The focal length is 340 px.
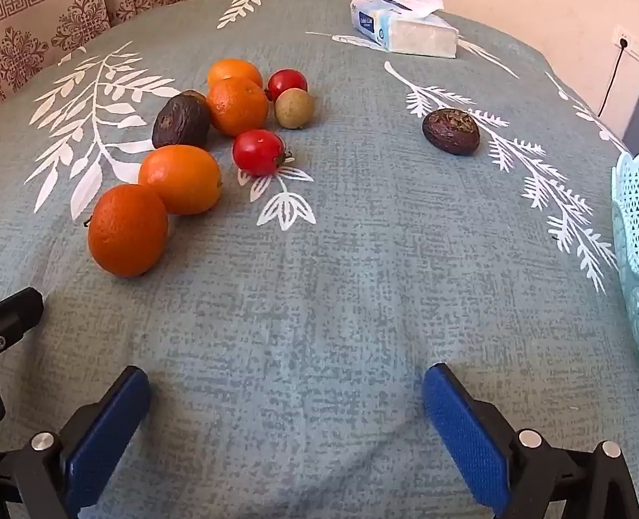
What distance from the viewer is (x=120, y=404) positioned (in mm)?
78

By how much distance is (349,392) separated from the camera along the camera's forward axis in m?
0.107

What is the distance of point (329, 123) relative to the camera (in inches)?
8.52

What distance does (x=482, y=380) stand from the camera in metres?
0.112

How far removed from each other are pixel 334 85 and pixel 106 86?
236mm

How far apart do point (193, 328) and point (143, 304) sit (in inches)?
1.02

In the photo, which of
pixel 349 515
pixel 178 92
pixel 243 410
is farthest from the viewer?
pixel 178 92

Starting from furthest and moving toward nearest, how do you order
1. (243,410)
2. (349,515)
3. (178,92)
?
1. (178,92)
2. (243,410)
3. (349,515)

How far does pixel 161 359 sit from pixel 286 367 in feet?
0.152

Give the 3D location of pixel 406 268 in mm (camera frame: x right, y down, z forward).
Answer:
(38, 4, 145)

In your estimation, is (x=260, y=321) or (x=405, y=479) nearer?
(x=405, y=479)

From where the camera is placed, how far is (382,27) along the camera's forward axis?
1.007ft

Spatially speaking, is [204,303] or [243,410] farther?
[204,303]

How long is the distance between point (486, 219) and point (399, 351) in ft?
0.320

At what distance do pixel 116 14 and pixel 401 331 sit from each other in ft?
2.551

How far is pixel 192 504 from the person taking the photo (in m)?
0.079

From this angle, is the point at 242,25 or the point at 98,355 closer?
the point at 98,355

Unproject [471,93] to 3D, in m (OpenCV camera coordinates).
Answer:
(0.150, -0.159, 0.274)

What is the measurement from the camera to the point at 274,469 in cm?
8.9

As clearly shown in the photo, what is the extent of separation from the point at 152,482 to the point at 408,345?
10.3 cm

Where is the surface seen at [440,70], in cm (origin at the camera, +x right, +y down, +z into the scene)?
(13.1, -19.6, 29.6)

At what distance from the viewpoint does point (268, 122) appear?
0.214 meters

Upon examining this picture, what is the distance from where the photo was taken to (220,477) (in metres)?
0.086
